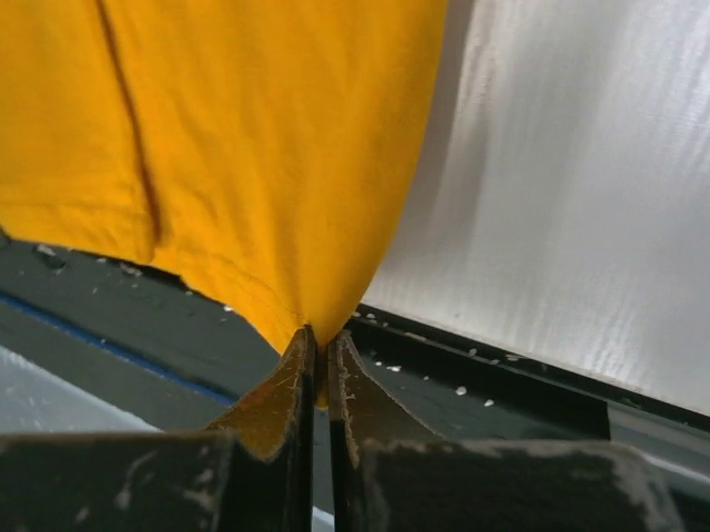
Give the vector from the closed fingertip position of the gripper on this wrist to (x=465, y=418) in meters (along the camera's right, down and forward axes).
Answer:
(0.050, 0.034, 0.028)

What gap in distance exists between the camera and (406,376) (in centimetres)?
17.9

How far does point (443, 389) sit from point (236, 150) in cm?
11.0

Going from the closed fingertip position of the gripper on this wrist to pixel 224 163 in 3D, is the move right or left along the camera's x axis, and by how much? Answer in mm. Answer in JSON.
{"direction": "left", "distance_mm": 34}

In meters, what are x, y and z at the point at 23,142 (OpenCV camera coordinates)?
(-0.132, -0.049, 0.184)

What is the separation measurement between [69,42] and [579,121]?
16.4 centimetres

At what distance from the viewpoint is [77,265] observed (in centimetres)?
24.0

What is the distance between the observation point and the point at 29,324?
0.29 m

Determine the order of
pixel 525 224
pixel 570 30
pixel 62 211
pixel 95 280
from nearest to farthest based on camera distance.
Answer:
1. pixel 570 30
2. pixel 525 224
3. pixel 62 211
4. pixel 95 280

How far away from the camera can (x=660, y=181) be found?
113mm

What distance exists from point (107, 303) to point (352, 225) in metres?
0.17

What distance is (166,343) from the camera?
0.24 metres

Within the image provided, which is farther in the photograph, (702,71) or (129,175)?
(129,175)

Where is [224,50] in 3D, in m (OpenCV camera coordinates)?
(-0.038, -0.063, 0.138)

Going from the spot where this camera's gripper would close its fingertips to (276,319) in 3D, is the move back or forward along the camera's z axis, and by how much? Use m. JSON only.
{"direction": "forward", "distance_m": 0.021}

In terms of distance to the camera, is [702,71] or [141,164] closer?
[702,71]

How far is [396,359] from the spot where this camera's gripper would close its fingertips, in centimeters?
4.1

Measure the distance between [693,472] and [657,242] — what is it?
80mm

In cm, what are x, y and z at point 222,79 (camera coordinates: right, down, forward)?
(-4.0, -5.7, 14.3)

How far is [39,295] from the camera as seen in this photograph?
0.901ft

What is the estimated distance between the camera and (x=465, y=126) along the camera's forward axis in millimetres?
125

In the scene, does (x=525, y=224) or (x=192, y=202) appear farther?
(x=192, y=202)

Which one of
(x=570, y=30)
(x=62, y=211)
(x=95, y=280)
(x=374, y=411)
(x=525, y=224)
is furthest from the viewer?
(x=95, y=280)

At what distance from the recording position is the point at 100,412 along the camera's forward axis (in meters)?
0.32

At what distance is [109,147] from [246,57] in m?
0.07

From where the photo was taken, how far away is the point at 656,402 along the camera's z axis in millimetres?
144

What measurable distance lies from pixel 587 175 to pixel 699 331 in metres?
0.05
